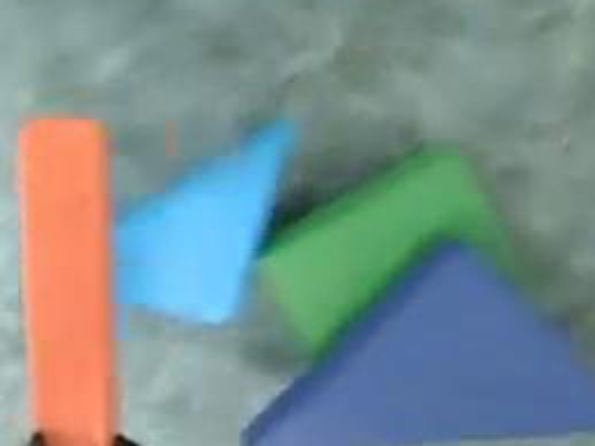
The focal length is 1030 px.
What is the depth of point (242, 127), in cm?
16.4
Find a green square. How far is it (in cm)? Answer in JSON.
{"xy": [331, 265], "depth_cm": 16.4}
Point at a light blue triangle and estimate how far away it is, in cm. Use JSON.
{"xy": [189, 242], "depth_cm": 16.2}
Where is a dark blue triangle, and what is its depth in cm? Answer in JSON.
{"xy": [449, 362], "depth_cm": 16.4}
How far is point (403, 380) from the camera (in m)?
0.166
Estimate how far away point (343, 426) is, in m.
0.169
